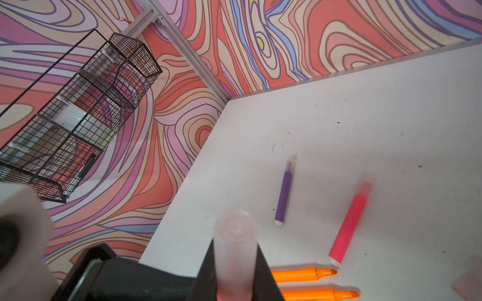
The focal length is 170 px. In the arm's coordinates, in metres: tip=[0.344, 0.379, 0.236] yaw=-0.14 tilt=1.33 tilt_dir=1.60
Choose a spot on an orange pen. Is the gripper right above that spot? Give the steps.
Orange pen: pixel (310, 274)
Where the gripper would land: (328, 295)
Gap right in the picture ≈ -0.014 m
Gap up in the picture ≈ 0.023 m
Picture right, in the arm's axes = (cos(yaw), sin(yaw)) = (cos(-0.14), sin(-0.14)) = (0.990, -0.140)
Picture up, in the arm's axes = (-sin(yaw), cos(yaw)) = (0.140, 0.990)
Move = gap right · picture right + gap up · picture up = -0.014 · (0.990, -0.140) + 0.023 · (0.140, 0.990) = (-0.011, 0.025) m
Target = tip + move = (0.344, 0.379) + (-0.011, 0.025) = (0.333, 0.404) m
Length of the move = √((-0.011)² + 0.025²) = 0.027 m
Lined up (within 0.02 m)? 0.027 ≥ 0.02, so no
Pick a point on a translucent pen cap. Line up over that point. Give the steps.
Translucent pen cap: pixel (233, 290)
Where the gripper would land: (328, 295)
Gap right in the picture ≈ 0.010 m (as if seen from straight overhead; perspective puts the point's pixel left of the landing spot)
Gap up in the picture ≈ -0.020 m (as if seen from straight overhead; perspective puts the point's pixel above the landing spot)
Picture right, in the arm's axes = (cos(yaw), sin(yaw)) = (cos(-0.14), sin(-0.14)) = (0.990, -0.140)
Picture up, in the arm's axes = (-sin(yaw), cos(yaw)) = (0.140, 0.990)
Move = gap right · picture right + gap up · picture up = 0.010 · (0.990, -0.140) + (-0.020) · (0.140, 0.990) = (0.007, -0.021) m
Target = tip + move = (0.344, 0.379) + (0.007, -0.021) = (0.351, 0.358) m
Length of the move = √(0.007² + (-0.021)²) = 0.022 m
Already lined up (within 0.02 m)? 0.022 ≥ 0.02, so no
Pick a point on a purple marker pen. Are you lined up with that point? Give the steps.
Purple marker pen: pixel (292, 159)
Where the gripper would land: (328, 295)
Gap right in the picture ≈ 0.013 m (as if seen from straight overhead; perspective puts the point's pixel left of the landing spot)
Gap up in the picture ≈ 0.216 m
Picture right, in the arm's axes = (cos(yaw), sin(yaw)) = (cos(-0.14), sin(-0.14)) = (0.990, -0.140)
Picture up, in the arm's axes = (-sin(yaw), cos(yaw)) = (0.140, 0.990)
Move = gap right · picture right + gap up · picture up = 0.013 · (0.990, -0.140) + 0.216 · (0.140, 0.990) = (0.043, 0.212) m
Target = tip + move = (0.344, 0.379) + (0.043, 0.212) = (0.387, 0.591) m
Length of the move = √(0.043² + 0.212²) = 0.216 m
Lined up (within 0.02 m)? 0.216 ≥ 0.02, so no
